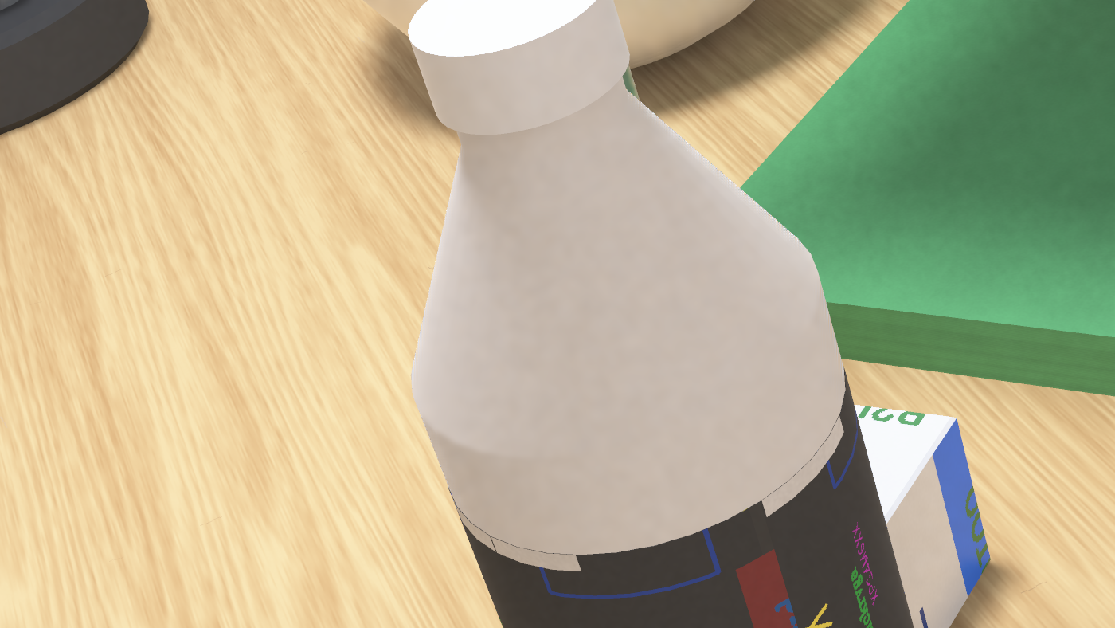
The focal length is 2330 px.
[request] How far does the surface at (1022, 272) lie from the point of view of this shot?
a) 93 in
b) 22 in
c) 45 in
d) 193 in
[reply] b
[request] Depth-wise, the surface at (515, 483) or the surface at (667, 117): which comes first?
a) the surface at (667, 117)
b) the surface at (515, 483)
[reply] b
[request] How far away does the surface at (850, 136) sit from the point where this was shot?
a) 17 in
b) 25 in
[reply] b
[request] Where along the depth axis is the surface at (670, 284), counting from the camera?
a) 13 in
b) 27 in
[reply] a
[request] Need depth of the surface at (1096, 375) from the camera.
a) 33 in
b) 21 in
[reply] b
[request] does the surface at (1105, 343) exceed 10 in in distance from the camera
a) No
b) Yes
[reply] b
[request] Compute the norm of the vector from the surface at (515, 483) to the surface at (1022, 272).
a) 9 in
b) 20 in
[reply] a
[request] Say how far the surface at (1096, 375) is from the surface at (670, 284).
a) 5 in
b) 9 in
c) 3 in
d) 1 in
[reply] b
